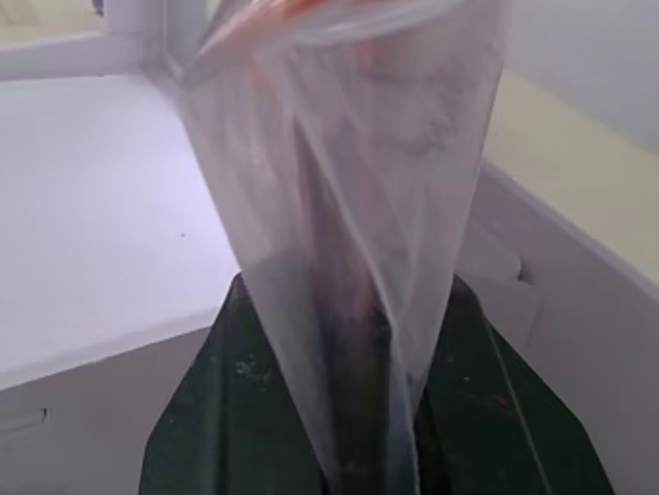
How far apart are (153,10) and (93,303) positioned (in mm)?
146

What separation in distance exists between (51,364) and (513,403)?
0.311 ft

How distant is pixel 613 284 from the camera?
180mm

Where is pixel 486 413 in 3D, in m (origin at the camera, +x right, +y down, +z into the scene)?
(0.013, 0.014, 0.065)

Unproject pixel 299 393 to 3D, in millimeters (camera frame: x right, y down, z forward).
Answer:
(-3, 12, 65)

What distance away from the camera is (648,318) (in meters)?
0.174

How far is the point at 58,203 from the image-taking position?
0.185 metres

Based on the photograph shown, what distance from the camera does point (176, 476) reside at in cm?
5.9

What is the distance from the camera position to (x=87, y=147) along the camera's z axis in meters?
0.211

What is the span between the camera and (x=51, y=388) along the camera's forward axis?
0.133 m

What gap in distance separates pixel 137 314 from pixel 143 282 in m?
0.012

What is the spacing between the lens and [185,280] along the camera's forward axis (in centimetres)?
16.2

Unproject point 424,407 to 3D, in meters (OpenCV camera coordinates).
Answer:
(0.008, 0.013, 0.066)

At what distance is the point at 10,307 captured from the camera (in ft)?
0.488

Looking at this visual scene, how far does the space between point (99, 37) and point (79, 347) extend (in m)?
0.157

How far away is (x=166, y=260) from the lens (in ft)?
0.550
